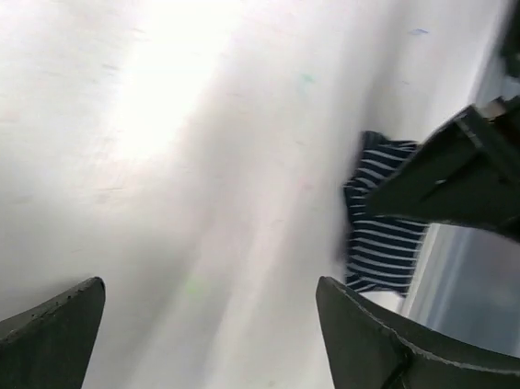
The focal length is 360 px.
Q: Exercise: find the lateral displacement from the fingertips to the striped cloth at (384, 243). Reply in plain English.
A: I'd say 12.0 cm right.
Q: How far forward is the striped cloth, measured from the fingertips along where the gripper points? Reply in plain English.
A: About 8.1 cm.
